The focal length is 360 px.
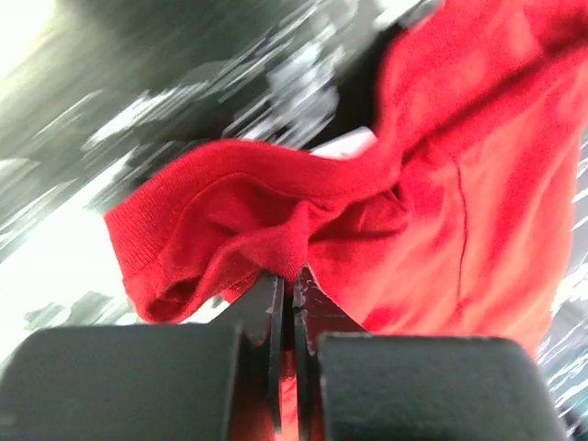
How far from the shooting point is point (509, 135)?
6.53 inches

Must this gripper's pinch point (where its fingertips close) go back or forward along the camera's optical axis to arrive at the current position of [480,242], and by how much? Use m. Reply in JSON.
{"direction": "forward", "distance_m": 0.042}

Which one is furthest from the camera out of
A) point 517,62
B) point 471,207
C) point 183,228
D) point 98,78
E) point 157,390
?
point 471,207

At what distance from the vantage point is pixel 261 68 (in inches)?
4.59

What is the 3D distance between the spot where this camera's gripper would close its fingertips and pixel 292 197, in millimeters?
33

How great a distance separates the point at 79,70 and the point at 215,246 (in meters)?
0.07

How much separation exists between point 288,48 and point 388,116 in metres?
0.05

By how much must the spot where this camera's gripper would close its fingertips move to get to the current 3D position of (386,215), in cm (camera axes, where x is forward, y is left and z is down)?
(0.1, -4.0, -2.3)

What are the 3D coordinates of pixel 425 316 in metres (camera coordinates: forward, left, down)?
(0.197, -0.072, 0.051)

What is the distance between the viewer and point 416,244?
0.543 feet

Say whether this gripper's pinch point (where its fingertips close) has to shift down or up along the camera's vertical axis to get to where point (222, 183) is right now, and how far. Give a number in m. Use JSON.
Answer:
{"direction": "up", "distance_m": 0.033}

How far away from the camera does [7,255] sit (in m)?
0.11

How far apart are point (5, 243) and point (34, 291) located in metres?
0.02

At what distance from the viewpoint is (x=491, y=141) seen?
0.16m

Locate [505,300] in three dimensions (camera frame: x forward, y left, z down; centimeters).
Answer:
(22.0, -13.0, 4.8)

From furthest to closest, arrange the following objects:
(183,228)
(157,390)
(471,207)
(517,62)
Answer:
(471,207)
(517,62)
(183,228)
(157,390)

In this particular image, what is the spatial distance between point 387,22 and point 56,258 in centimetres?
14.0

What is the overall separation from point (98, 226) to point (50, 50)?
0.05 m

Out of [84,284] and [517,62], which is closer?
[84,284]

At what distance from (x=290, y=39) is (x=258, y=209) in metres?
0.06

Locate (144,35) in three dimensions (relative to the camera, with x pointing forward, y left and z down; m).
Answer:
(0.101, 0.043, -0.054)

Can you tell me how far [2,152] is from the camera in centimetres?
10.1

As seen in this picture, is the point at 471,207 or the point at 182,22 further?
the point at 471,207

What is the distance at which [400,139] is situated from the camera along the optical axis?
0.483 feet

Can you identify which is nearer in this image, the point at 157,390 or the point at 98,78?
the point at 157,390

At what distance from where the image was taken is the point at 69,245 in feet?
0.39

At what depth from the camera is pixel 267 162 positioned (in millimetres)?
126
